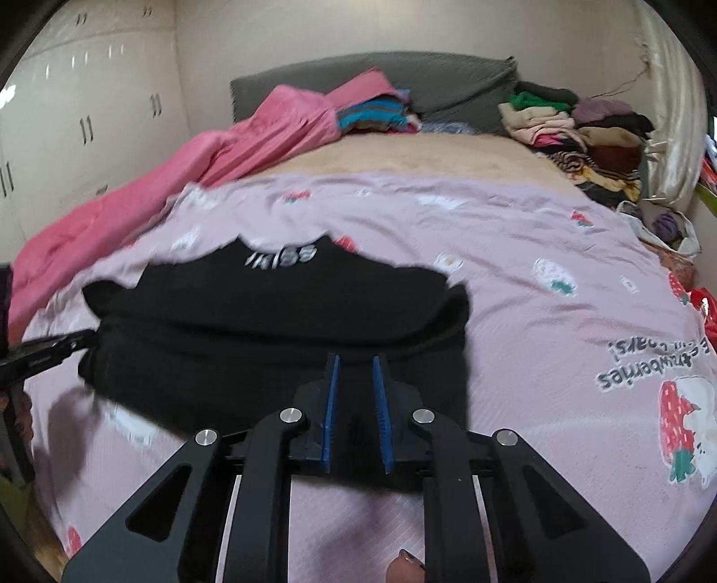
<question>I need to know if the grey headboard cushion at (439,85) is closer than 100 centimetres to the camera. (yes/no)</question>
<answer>no</answer>
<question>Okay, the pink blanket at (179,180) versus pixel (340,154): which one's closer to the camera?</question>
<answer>the pink blanket at (179,180)</answer>
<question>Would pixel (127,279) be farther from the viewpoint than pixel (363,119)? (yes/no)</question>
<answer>no</answer>
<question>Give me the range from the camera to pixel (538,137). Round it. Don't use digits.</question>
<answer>one hundred four centimetres</answer>
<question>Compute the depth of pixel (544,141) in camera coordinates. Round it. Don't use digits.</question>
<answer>one hundred three centimetres</answer>
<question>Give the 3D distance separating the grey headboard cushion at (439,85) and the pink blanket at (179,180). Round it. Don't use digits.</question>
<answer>one hundred sixty-nine centimetres</answer>
